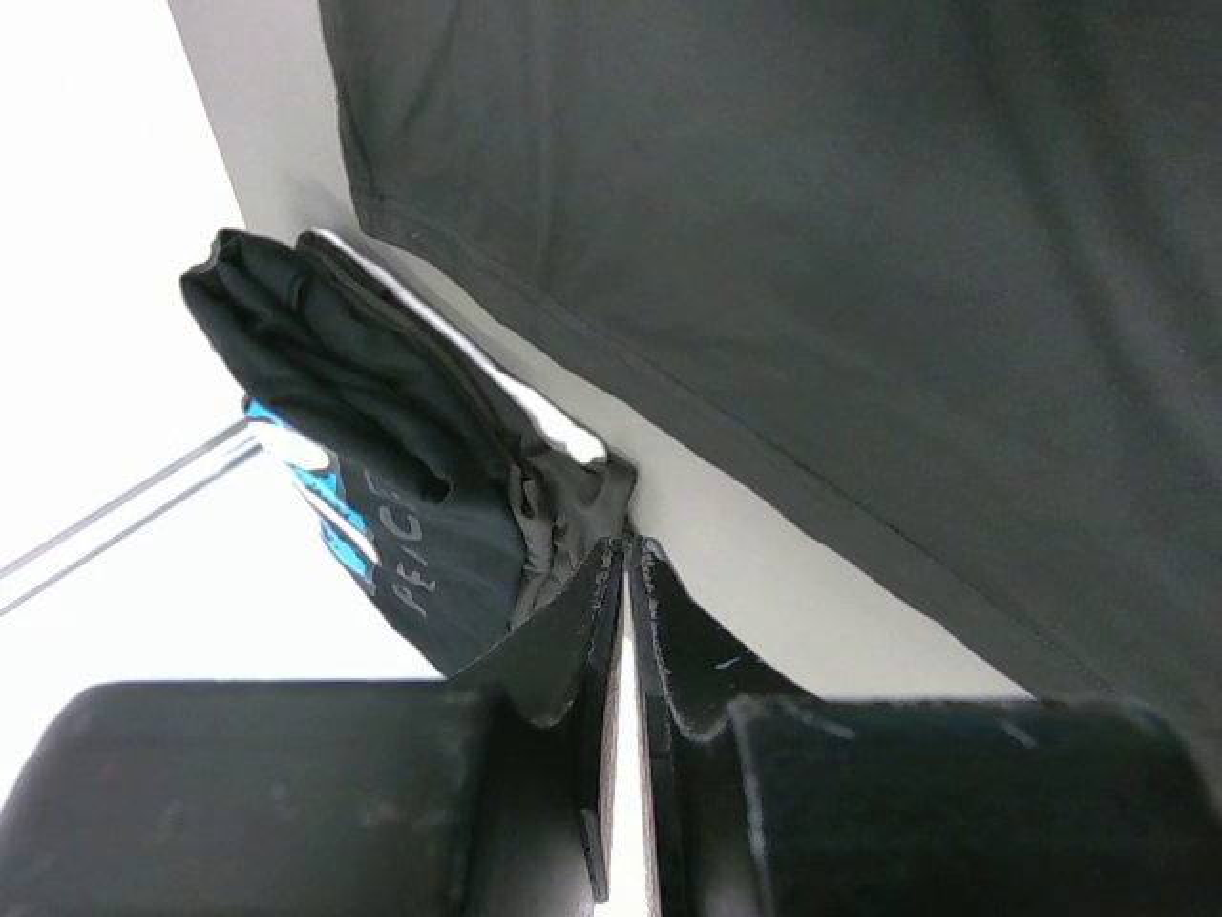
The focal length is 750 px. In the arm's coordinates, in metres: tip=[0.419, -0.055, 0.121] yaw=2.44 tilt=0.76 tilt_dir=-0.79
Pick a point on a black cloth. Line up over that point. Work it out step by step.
Black cloth: at (888, 249)
Spot straight below the gripper: (880, 335)
Offset right in the picture ≈ -0.004 m
Offset up in the picture ≈ 0.024 m
Picture right, in the arm's axes = (cos(yaw), sin(yaw)) = (cos(2.44), sin(2.44)) = (-0.764, 0.645)
Picture up, in the arm's axes = (-sin(yaw), cos(yaw)) = (-0.645, -0.764)
Move = offset right * picture right + offset up * picture up = -0.004 * (-0.764, 0.645) + 0.024 * (-0.645, -0.764) = (-0.012, -0.021) m
Goal = tip + move = (0.419, -0.055) + (-0.012, -0.021) = (0.407, -0.076) m
Distance to move = sqrt((-0.012)^2 + (-0.021)^2) = 0.024 m
Lined up to begin with (within 0.02 m)? 0.024 >= 0.02, so no
